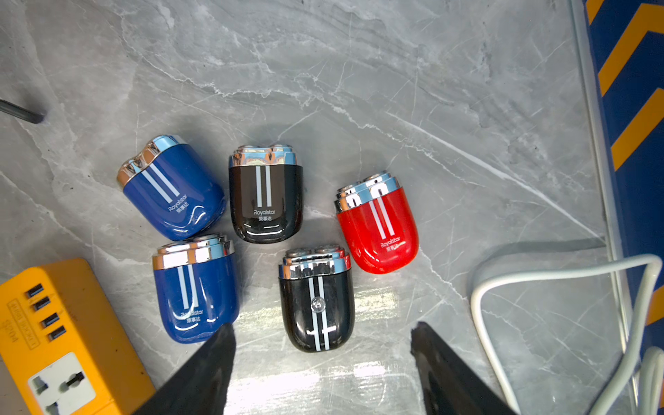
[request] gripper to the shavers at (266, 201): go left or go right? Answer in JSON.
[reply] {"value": "left"}
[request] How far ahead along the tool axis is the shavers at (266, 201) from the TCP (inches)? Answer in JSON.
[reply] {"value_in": 3}
